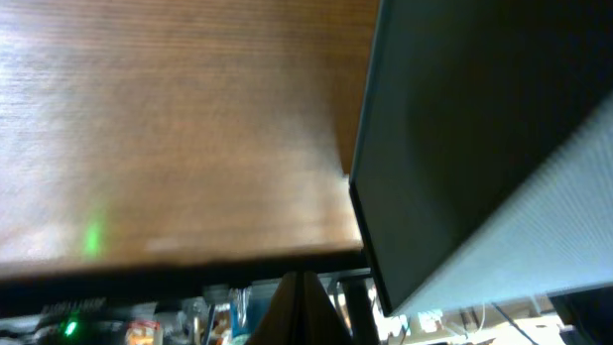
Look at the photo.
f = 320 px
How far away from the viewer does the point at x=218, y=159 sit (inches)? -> 6.5 in
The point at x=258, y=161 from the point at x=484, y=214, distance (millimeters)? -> 122 mm
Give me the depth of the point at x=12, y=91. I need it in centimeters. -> 11.7 cm
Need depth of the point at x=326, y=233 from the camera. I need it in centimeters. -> 26.3 cm
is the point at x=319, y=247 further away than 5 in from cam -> yes
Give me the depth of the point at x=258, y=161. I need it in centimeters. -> 17.2 cm
